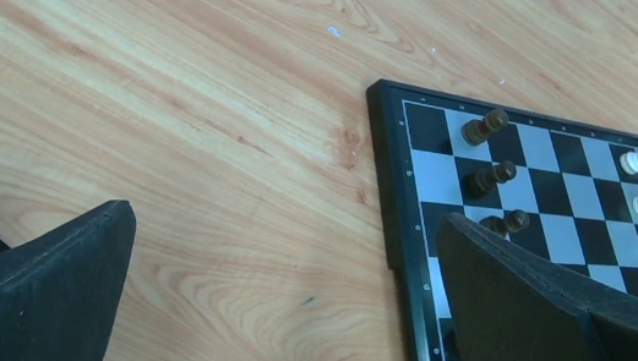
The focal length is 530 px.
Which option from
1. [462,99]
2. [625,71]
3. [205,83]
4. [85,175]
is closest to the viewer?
[85,175]

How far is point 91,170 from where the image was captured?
234 mm

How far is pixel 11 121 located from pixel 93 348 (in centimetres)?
14.9

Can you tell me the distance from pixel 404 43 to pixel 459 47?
53 mm

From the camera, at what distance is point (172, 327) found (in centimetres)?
23.0

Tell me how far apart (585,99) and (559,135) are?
91mm

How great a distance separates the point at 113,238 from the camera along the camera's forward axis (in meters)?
0.131

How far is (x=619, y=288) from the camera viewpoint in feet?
1.167

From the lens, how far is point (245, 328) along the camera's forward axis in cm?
24.5

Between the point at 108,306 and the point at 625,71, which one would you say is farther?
the point at 625,71

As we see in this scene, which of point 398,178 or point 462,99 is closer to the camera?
point 398,178

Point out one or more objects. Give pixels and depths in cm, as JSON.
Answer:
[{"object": "board", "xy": [541, 186], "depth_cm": 35.5}]

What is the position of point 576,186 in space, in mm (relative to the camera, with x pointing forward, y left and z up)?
(373, -175, -4)

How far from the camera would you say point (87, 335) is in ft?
0.380

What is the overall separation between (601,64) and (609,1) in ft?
0.323

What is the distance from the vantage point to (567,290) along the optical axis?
9.1 cm

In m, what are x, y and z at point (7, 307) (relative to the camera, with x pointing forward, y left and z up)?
(0.082, 0.050, -0.020)

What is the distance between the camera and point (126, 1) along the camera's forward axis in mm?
272
